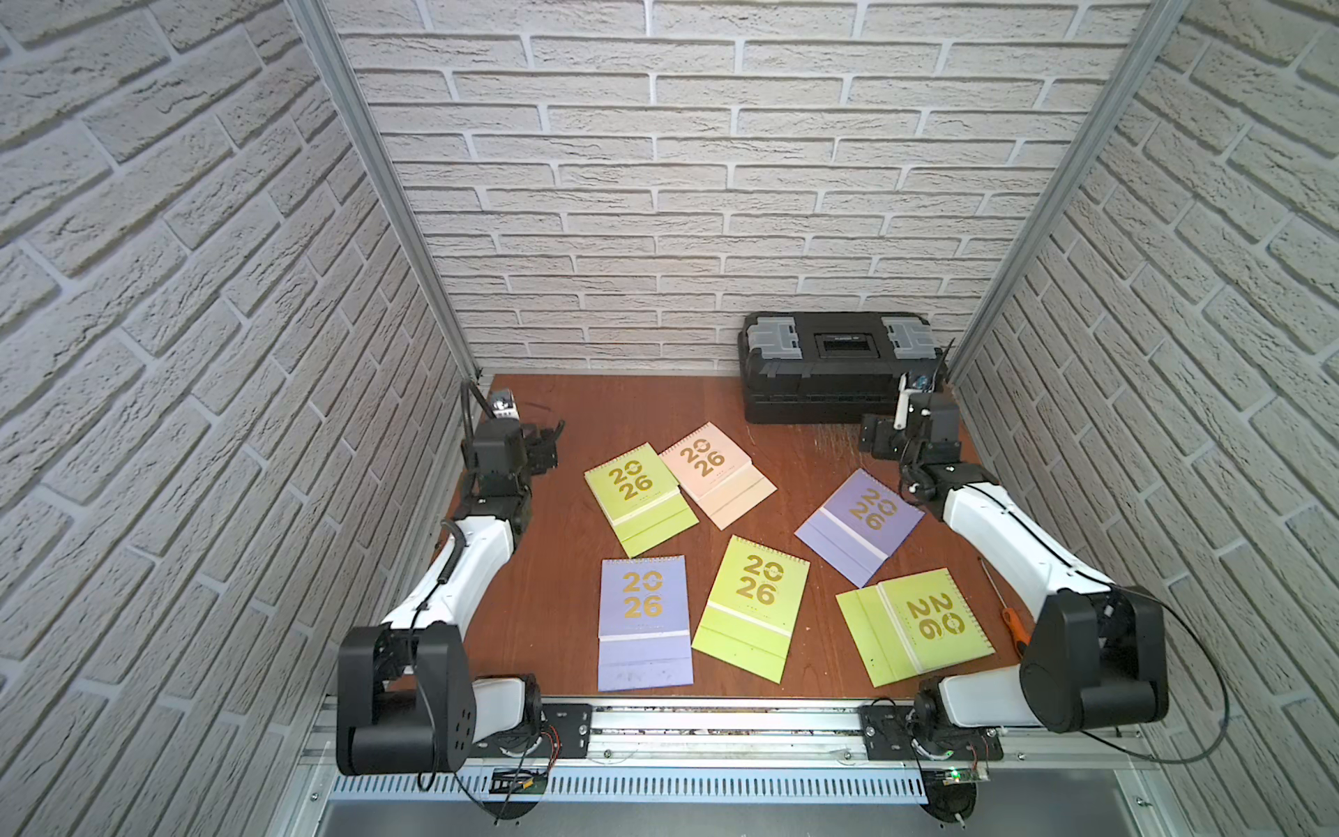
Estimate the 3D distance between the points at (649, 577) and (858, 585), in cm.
37.3
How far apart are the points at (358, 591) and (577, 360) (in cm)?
65.9
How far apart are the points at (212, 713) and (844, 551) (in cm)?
92.7
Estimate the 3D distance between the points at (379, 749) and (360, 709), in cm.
3.6
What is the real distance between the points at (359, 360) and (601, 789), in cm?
76.7
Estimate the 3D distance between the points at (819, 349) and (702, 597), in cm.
54.0
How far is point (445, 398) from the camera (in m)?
1.16
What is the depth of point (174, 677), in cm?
54.7
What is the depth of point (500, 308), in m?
1.14
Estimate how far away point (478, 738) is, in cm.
53.8
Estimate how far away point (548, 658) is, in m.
0.82
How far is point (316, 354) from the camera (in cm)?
74.2
